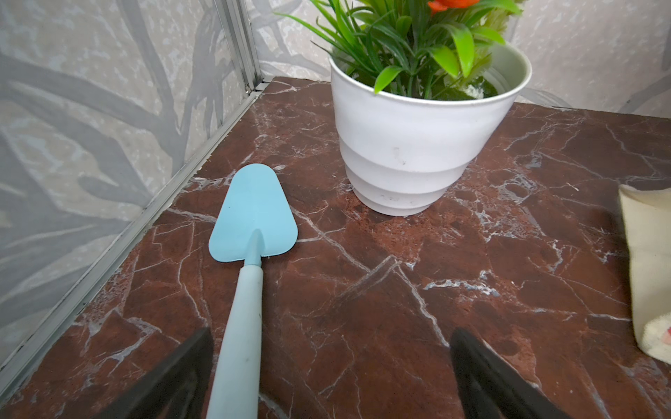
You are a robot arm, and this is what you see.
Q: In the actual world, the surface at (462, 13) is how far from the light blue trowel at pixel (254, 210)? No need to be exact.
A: 188 millimeters
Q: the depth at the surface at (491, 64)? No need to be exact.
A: 176 millimeters
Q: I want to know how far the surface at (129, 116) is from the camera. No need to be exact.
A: 259 millimeters
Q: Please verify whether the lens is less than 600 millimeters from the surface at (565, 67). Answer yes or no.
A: yes
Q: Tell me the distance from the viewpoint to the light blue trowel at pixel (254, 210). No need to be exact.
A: 211 millimeters
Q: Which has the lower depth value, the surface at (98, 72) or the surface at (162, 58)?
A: the surface at (98, 72)
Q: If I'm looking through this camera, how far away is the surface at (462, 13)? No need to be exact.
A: 113 millimeters
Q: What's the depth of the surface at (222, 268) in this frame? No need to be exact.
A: 192 millimeters
